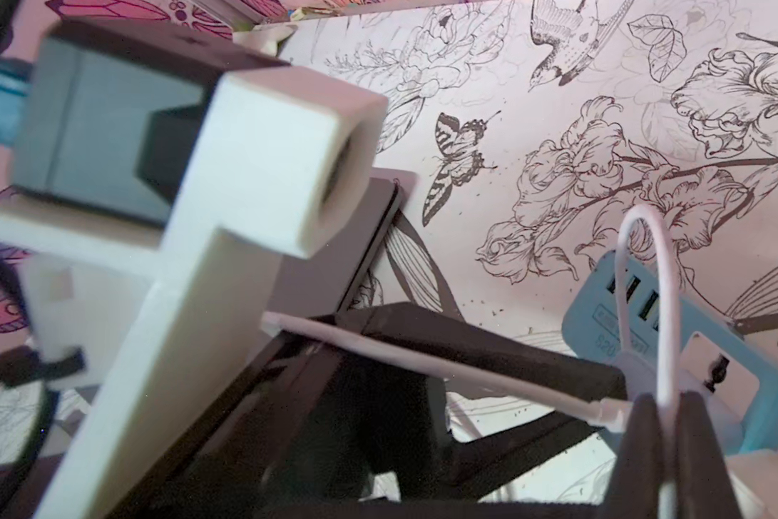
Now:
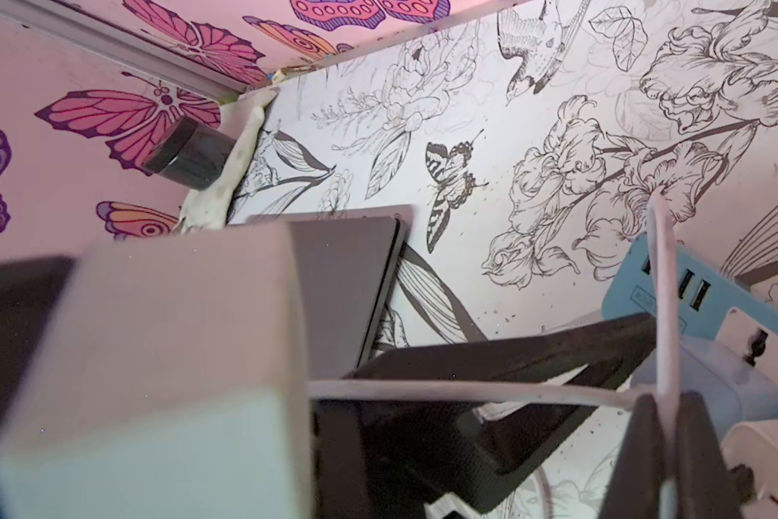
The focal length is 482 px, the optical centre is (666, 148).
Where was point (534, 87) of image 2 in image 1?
[560, 79]
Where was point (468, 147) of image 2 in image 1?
[481, 126]
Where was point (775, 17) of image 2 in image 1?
out of view
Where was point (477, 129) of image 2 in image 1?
[494, 109]
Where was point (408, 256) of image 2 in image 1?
[400, 225]
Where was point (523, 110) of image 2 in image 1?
[544, 99]
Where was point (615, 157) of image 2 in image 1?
[634, 167]
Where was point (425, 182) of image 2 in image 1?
[431, 152]
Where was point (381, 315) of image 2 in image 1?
[361, 280]
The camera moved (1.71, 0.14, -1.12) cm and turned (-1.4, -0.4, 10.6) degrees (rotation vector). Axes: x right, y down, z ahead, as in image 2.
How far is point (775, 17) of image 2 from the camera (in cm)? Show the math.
Match in image 1: out of view, so can't triangulate
Depth ≈ 29.0 cm
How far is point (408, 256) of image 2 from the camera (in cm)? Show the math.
Match in image 1: (400, 225)
Lens distortion: small
Corrected for the turn = (400, 225) rotated by (1.4, 0.4, -10.6) degrees = (423, 260)
Disparity in x = 423 - 408 = 15 px
Pixels from centre = 423 - 666 = -243 px
Depth = (focal length * move right - pixels from centre * move ahead) / disparity = (482 * 1.71 - (-243) * (-1.12)) / 15 = (824.22 - 272.16) / 15 = 552.06 / 15 = 36.8 cm
